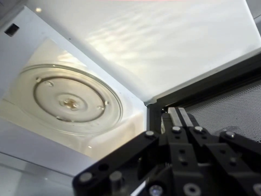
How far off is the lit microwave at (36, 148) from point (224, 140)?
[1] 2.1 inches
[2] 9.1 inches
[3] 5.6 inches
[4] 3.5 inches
2
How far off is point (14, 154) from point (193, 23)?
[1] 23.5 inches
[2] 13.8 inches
2
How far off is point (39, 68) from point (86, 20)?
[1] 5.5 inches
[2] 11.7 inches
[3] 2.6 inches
1
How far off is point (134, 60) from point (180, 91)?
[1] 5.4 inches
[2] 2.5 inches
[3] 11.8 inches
1
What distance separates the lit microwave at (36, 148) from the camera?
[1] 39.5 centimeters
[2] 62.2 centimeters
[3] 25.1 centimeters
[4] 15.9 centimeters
3
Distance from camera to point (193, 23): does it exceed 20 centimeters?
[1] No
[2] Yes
2
